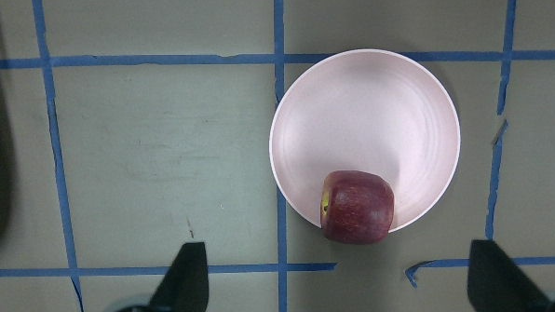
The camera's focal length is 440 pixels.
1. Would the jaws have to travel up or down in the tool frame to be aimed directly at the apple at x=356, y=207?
Move the gripper down.
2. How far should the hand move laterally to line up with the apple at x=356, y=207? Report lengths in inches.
Close to 1.2in right.
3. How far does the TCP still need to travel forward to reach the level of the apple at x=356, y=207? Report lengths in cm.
Something like 24.1cm.
